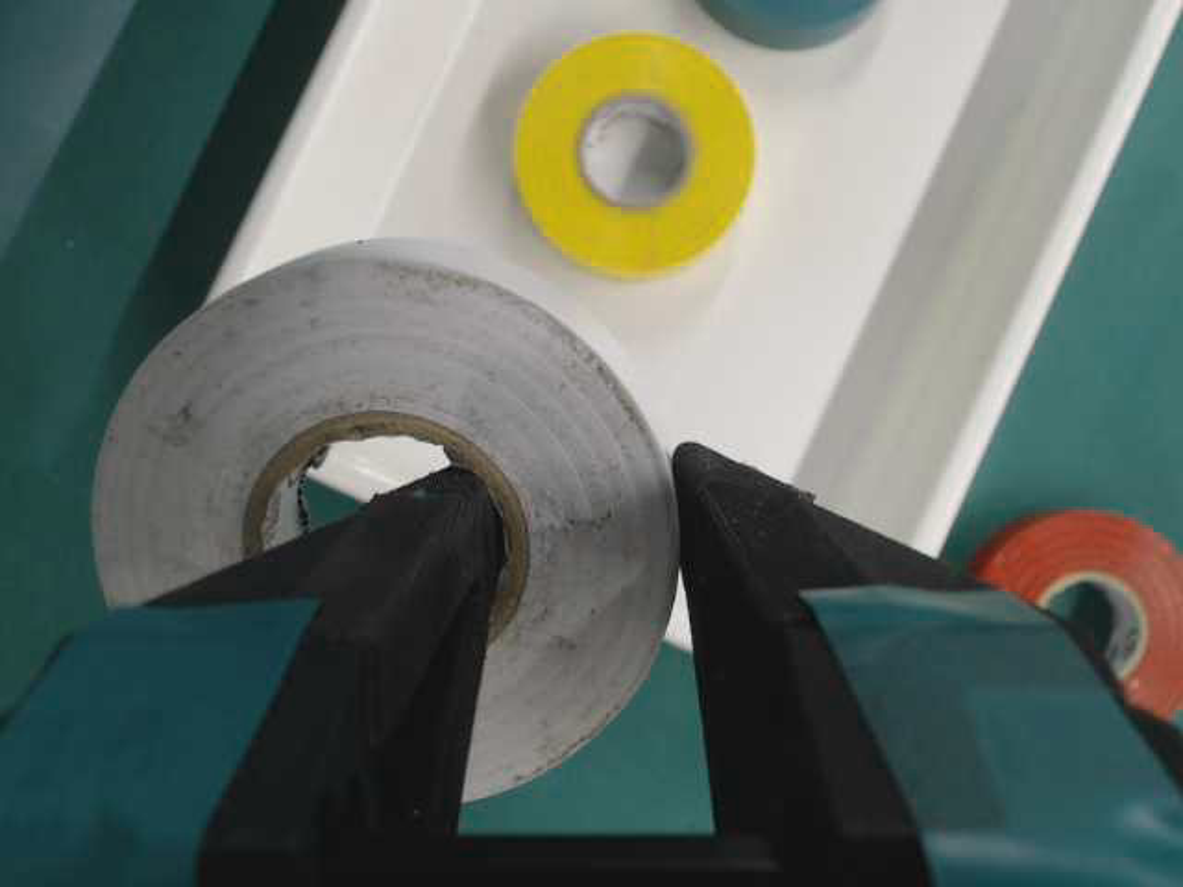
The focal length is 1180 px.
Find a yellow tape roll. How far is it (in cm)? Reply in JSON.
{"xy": [625, 230], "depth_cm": 36.0}
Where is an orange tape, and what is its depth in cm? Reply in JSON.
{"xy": [1037, 555], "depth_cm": 36.2}
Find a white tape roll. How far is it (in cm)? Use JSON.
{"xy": [379, 337], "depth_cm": 13.7}
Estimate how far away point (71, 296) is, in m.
0.380
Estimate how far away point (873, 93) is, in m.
0.381
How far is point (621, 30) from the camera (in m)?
0.380
